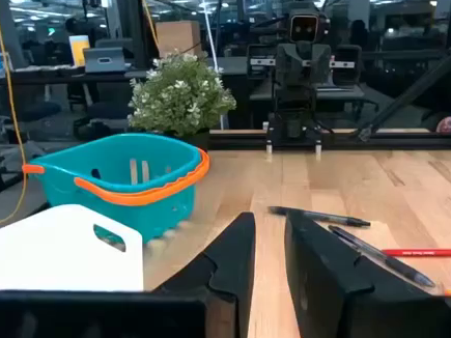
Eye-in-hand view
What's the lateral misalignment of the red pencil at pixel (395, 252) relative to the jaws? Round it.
Lining my fingers up with the red pencil at pixel (395, 252) takes a sideways move of 7 inches to the right.
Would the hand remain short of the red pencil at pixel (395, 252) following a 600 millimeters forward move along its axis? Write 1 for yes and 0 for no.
0
